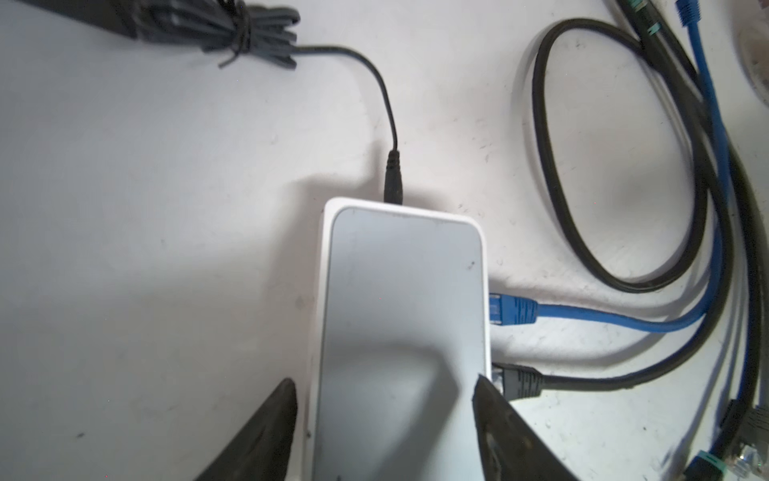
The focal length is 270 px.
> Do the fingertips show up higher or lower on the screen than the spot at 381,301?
lower
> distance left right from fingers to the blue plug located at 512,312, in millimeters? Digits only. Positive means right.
+61
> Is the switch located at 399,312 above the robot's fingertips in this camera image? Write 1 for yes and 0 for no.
1
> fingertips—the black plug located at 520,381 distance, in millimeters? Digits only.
65
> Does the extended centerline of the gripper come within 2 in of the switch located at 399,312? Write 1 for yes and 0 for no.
1
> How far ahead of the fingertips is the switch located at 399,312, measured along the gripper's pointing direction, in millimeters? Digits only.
14
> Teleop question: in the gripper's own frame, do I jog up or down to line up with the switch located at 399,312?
up
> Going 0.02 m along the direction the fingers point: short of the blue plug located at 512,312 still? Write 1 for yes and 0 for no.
1
